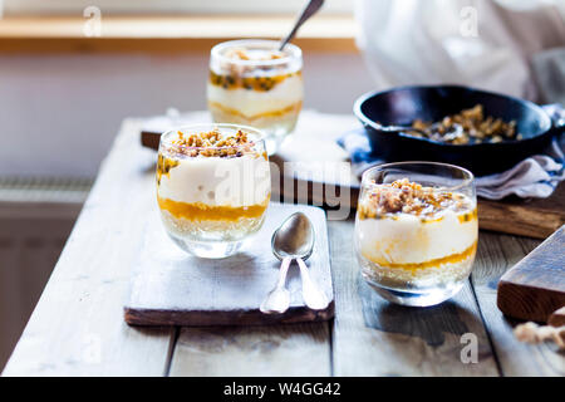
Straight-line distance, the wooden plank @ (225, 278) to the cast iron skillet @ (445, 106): 364 mm.
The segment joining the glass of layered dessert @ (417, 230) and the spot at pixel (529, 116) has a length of 324 mm.
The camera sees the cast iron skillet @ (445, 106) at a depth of 1125 mm.
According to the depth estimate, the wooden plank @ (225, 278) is 853 mm from the camera.
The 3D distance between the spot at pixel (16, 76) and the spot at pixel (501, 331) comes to 815 mm.
